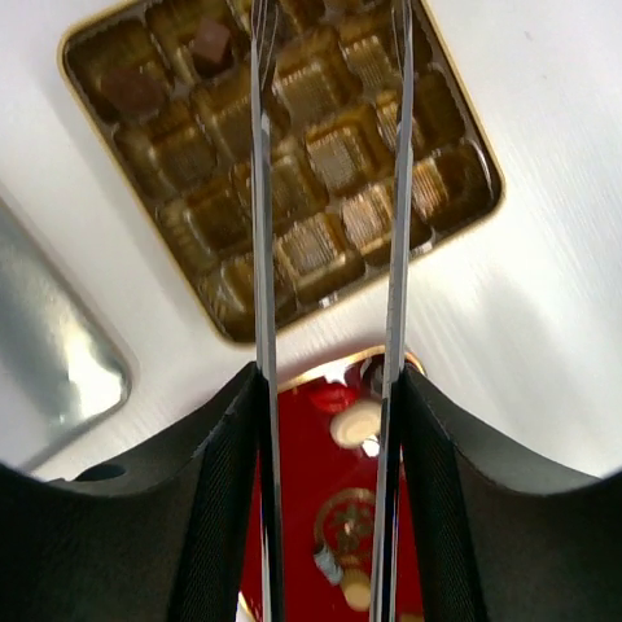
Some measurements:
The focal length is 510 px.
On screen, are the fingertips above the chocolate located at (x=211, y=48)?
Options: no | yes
no

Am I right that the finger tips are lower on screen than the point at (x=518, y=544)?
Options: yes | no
no

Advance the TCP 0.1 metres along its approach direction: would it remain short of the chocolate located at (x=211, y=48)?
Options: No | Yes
Yes

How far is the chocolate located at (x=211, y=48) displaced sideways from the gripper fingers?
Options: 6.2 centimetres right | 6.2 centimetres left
6.2 centimetres left

